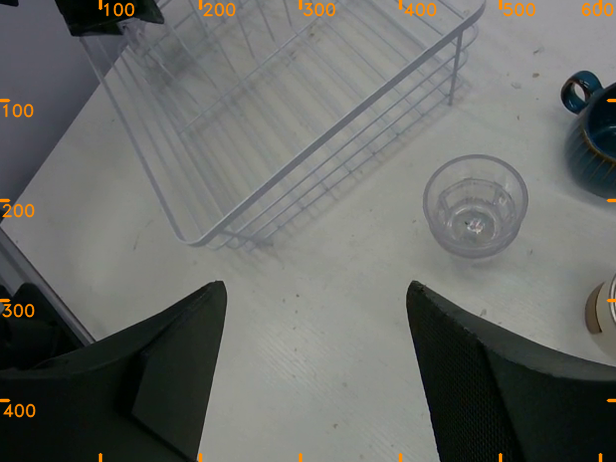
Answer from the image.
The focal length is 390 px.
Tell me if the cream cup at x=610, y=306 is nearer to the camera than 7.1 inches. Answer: No.
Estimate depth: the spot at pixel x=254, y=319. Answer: 15.7 inches.
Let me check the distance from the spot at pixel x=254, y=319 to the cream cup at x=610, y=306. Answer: 11.7 inches.
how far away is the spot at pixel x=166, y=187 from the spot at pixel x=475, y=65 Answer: 15.1 inches.
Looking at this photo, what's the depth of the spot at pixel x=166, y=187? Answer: 19.7 inches.
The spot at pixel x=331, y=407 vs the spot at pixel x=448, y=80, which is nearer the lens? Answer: The spot at pixel x=331, y=407.
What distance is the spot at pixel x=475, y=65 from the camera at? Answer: 15.4 inches.
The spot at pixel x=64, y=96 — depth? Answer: 24.8 inches.
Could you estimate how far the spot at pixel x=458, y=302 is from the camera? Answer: 13.1 inches.
